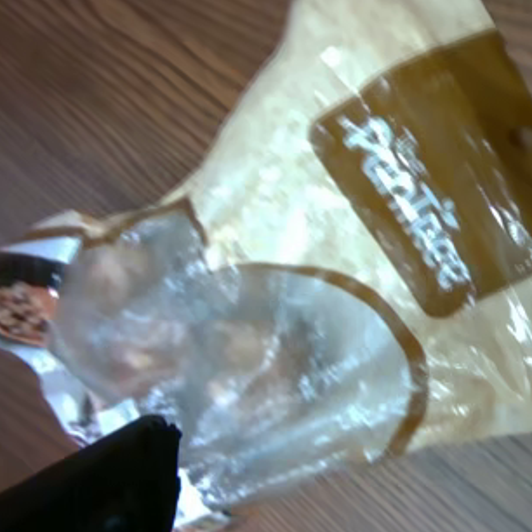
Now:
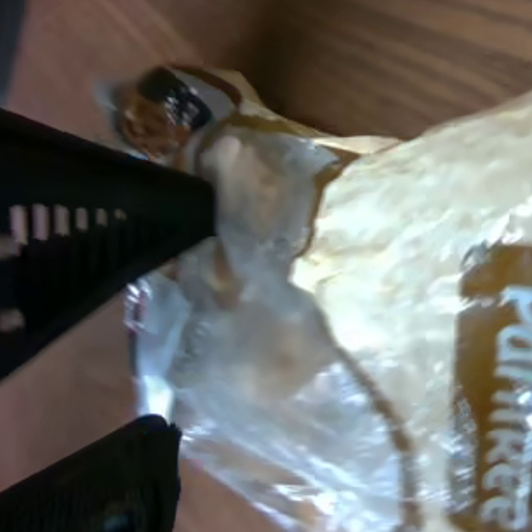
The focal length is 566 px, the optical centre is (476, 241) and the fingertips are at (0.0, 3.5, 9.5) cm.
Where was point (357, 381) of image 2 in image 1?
[303, 275]
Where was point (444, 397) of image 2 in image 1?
[365, 235]
